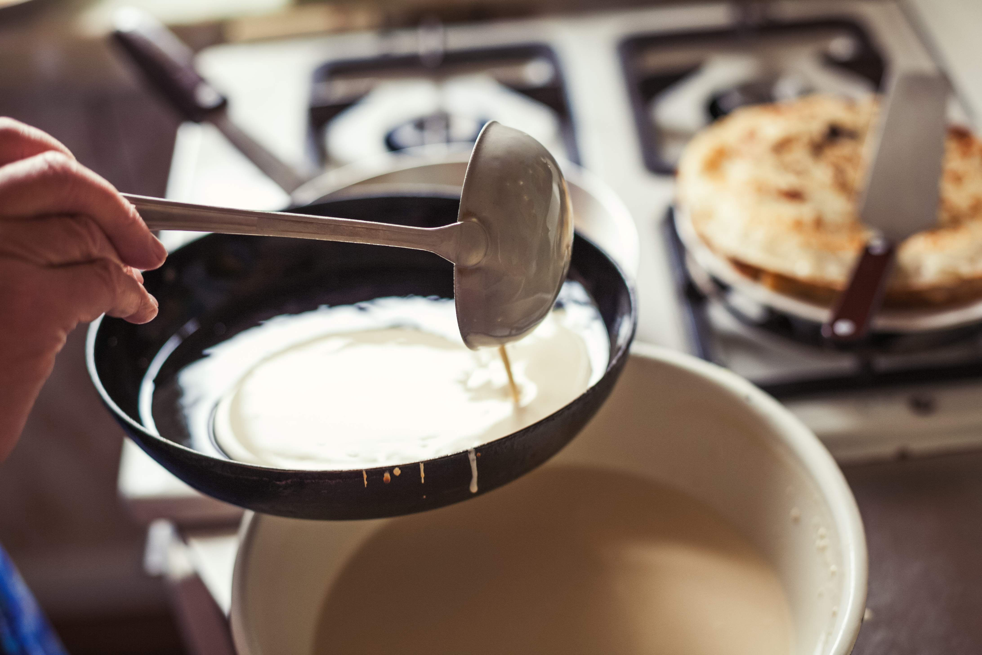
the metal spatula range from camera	74 cm
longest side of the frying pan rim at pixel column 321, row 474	22 cm
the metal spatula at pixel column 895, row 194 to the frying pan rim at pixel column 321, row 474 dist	44 cm
